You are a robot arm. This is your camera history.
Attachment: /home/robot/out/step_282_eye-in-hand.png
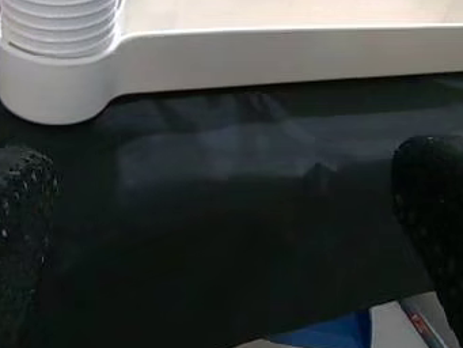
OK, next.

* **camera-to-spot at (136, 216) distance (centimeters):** 19.7
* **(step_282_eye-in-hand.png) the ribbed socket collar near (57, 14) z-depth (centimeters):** 18.3
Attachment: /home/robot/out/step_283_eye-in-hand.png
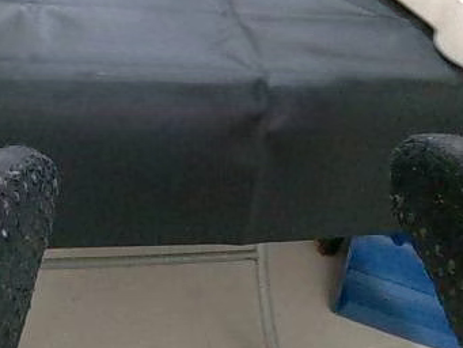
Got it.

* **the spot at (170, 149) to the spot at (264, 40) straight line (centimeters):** 7.7
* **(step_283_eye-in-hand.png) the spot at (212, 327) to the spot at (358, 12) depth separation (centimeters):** 57.4
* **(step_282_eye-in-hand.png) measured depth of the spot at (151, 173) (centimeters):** 20.1
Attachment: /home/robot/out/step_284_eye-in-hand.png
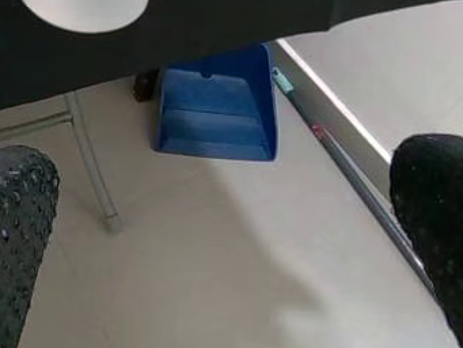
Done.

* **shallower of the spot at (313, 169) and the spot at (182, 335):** spot at (182, 335)
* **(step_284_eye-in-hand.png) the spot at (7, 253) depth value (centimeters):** 7.4
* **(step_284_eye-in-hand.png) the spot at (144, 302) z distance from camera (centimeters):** 84.4
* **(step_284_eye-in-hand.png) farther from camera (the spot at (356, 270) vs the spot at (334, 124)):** spot at (334, 124)
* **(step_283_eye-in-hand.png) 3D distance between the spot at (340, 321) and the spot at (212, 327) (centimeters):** 21.2
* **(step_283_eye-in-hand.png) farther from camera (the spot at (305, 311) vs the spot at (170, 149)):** spot at (305, 311)
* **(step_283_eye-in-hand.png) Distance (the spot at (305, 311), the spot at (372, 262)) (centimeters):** 14.3
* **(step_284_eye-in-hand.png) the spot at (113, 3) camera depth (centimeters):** 20.2
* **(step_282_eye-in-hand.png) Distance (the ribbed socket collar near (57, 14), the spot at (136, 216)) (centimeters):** 7.6
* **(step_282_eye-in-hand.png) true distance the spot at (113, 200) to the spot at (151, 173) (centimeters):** 1.8
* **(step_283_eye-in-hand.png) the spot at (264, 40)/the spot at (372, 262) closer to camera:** spot at (264, 40)
